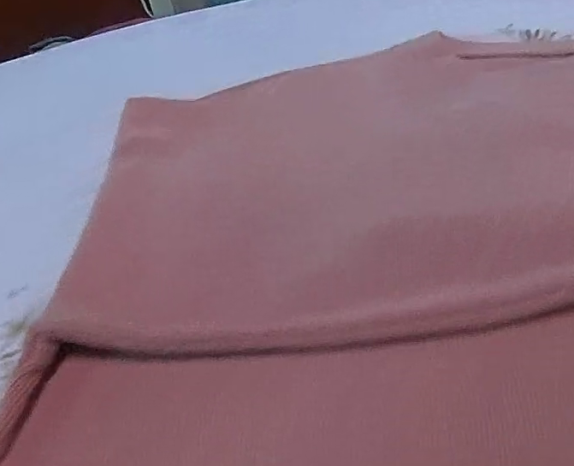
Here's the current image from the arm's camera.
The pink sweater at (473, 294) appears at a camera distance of 19.4 centimetres.
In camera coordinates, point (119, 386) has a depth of 20.0 centimetres.
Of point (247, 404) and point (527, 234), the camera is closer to point (247, 404).
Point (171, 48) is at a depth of 49.3 centimetres.
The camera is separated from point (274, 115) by 33.6 centimetres.
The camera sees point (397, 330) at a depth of 19.0 centimetres.
